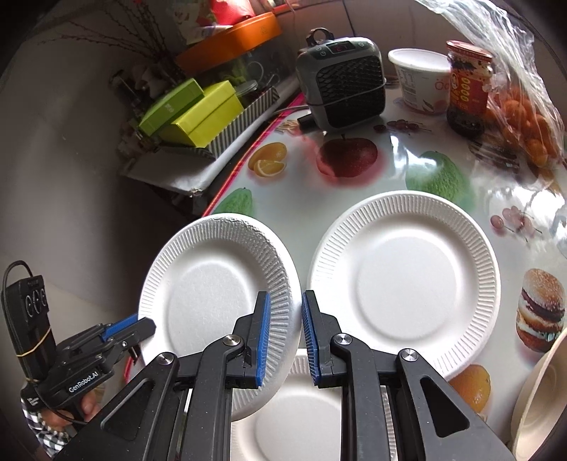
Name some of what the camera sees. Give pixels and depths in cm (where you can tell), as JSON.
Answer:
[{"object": "jar", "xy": [467, 89]}, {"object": "small heater", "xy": [341, 81], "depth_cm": 20.6}, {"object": "white tub", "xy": [421, 81], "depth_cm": 19.9}]

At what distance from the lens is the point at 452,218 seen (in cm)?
15.5

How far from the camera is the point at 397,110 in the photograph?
27.0 centimetres

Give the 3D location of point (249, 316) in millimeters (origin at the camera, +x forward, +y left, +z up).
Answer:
(99, 16, -36)

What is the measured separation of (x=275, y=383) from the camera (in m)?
0.11

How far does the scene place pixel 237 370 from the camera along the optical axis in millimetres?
66

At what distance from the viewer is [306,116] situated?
315mm

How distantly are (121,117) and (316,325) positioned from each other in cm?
107.6

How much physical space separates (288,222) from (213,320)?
135 millimetres

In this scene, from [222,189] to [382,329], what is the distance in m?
0.29

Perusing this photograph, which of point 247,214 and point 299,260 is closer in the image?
point 299,260

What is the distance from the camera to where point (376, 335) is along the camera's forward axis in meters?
0.15

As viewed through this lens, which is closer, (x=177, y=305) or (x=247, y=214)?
(x=177, y=305)

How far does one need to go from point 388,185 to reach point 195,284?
221 mm

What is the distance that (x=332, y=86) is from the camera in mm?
213

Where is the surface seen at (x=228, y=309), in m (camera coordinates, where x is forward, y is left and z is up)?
(0.157, 0.041, -0.052)

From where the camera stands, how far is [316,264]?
18.9 cm

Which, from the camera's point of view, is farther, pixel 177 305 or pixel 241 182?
pixel 241 182
